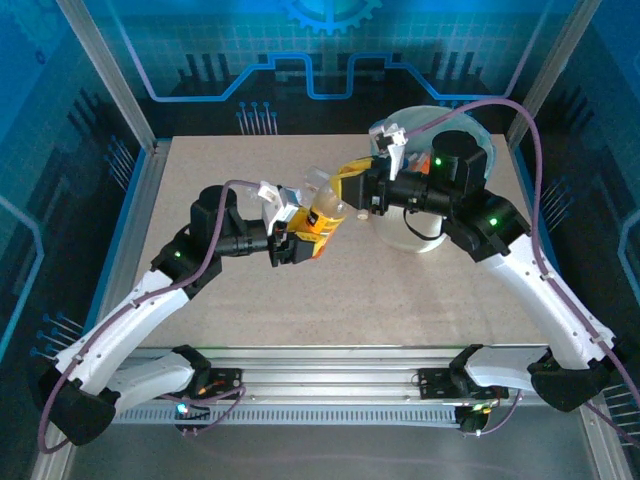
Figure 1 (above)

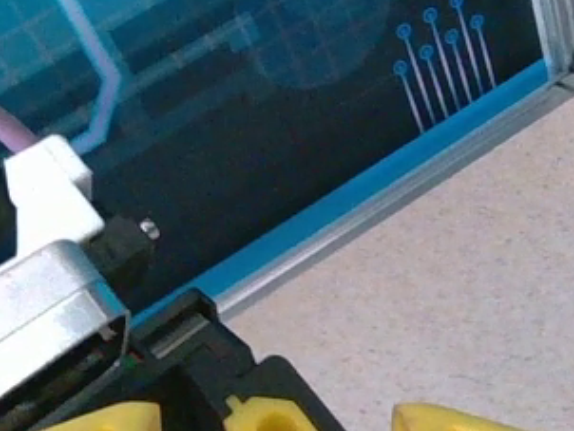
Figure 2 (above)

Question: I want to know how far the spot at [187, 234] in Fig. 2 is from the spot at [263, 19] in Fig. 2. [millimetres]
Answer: About 251 millimetres

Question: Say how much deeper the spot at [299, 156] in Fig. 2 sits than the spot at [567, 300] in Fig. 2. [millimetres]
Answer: About 202 millimetres

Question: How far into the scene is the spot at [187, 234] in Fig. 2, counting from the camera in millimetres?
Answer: About 834 millimetres

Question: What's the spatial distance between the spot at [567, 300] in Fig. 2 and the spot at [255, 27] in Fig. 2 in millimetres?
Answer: About 396 millimetres

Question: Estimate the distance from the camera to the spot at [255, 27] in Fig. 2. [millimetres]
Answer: About 755 millimetres

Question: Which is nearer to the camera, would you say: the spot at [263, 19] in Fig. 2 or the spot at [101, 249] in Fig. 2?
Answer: The spot at [101, 249] in Fig. 2

